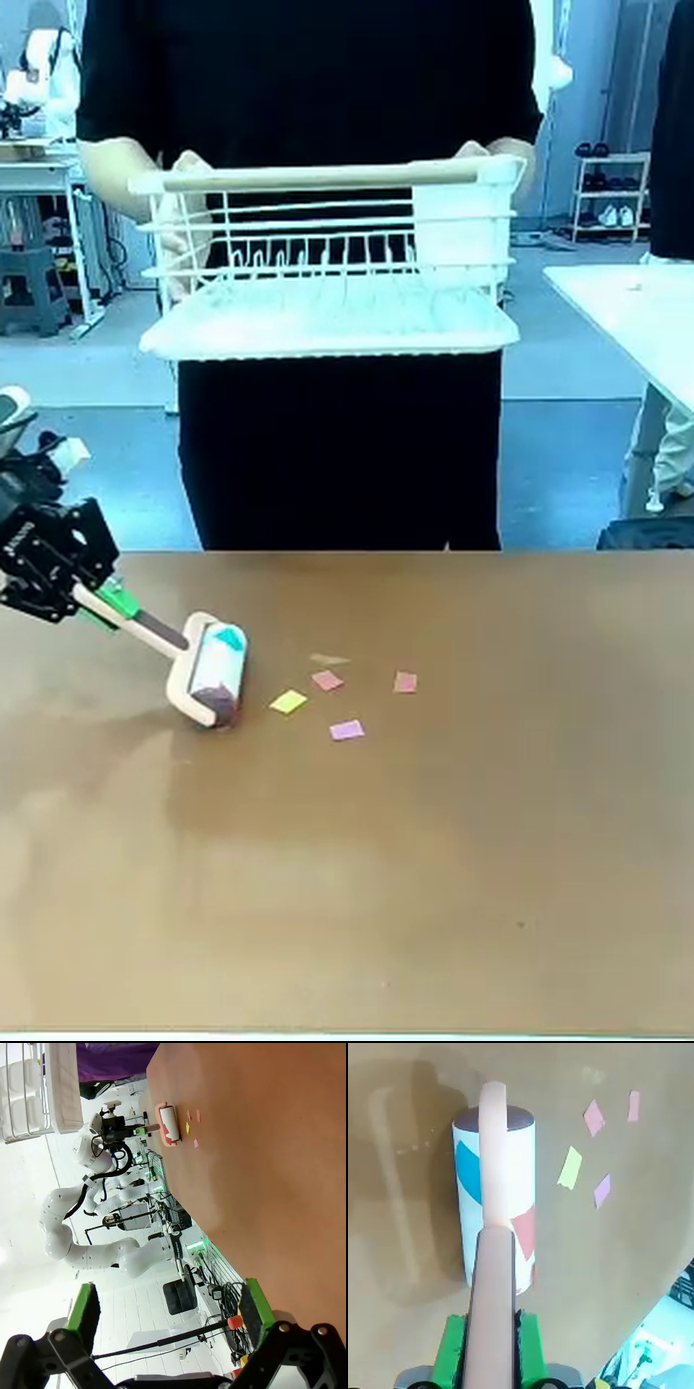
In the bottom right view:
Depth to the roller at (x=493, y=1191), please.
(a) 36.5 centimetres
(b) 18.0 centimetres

b

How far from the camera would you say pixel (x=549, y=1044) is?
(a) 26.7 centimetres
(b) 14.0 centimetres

a

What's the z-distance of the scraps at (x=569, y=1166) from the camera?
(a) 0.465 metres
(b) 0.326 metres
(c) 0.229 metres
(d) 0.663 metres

b

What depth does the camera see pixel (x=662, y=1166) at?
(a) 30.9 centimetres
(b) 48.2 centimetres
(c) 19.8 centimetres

b

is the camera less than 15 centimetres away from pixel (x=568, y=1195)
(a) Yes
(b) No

b

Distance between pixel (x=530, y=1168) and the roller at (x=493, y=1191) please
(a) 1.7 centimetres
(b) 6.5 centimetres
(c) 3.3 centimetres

c

